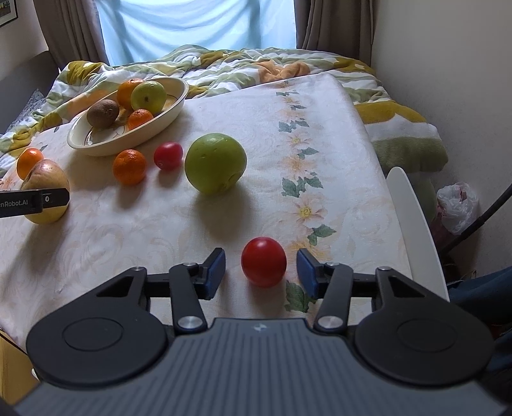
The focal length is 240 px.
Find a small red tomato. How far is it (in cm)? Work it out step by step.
Pixel: (263, 261)
Opposite edges: (241, 265), (286, 259)
Size in the image = √((286 - 241)² + (265 - 259)²) = 45 px
Real size ≈ 2.5 cm
Depth = focal length × real size / size in the image = 240 × 2.5 / 45 = 13.3 cm
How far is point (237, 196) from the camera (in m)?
0.208
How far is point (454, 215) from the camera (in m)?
0.482
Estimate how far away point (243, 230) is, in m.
0.185
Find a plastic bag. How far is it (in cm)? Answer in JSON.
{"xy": [458, 208], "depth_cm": 48.2}
